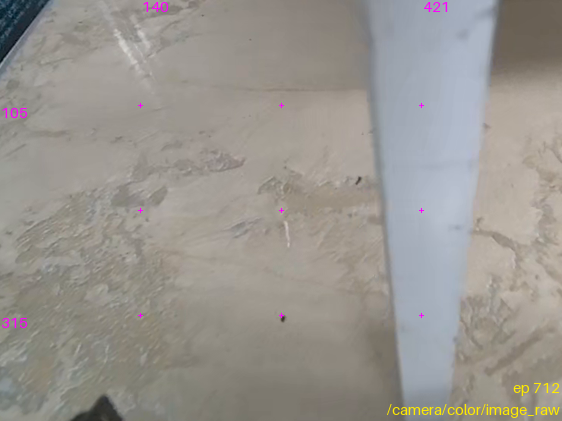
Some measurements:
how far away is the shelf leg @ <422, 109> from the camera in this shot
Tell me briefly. Looks like 53 mm.
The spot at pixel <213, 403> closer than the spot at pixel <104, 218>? Yes.
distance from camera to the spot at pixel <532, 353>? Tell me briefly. It's 164 mm away.
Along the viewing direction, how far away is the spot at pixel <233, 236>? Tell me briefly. The spot at pixel <233, 236> sits about 219 mm away.
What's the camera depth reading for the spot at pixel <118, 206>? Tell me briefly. I'd say 242 mm.
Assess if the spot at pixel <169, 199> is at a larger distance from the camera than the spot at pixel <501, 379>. Yes.
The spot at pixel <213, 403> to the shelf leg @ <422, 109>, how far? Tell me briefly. Approximately 153 mm.
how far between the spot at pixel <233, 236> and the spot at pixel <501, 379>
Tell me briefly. Just about 114 mm.
